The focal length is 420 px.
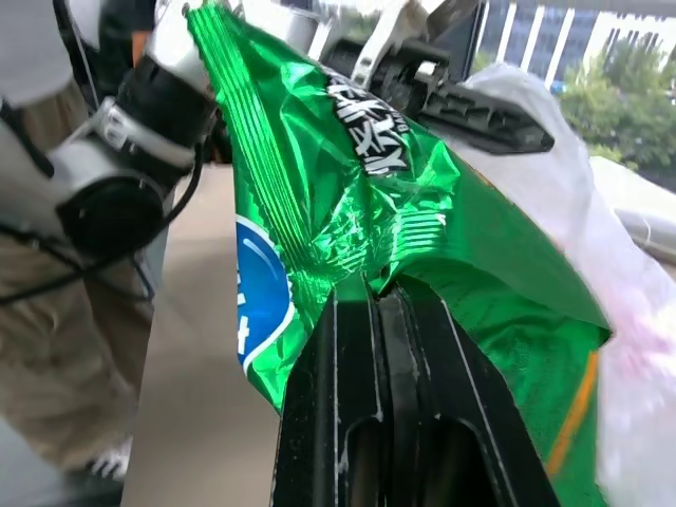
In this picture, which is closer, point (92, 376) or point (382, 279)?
point (382, 279)

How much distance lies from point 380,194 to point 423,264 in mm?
23

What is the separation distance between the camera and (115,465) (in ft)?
3.141

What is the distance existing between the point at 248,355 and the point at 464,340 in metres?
0.060

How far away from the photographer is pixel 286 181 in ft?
0.372

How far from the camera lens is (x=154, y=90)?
0.249 metres

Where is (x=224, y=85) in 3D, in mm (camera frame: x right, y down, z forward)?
(-30, -47, 114)

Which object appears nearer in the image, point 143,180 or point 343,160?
point 343,160

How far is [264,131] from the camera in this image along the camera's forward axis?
11.3cm

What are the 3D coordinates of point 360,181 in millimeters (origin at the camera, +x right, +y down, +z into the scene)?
(7, -19, 108)

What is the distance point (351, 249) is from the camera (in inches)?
4.23

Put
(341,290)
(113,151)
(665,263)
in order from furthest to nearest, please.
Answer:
(665,263) → (113,151) → (341,290)

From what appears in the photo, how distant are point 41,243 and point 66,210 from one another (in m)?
0.038

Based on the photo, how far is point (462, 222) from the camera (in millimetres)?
99

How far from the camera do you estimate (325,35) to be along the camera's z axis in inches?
8.26

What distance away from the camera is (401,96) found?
0.206m

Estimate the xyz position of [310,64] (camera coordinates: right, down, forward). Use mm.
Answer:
(-6, -50, 111)

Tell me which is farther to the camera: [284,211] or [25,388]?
[25,388]

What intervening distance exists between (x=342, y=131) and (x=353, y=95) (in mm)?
10

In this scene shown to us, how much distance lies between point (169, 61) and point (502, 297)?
0.231 m

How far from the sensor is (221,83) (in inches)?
4.52

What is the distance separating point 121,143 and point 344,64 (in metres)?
0.148

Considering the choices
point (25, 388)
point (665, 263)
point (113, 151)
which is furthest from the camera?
point (25, 388)
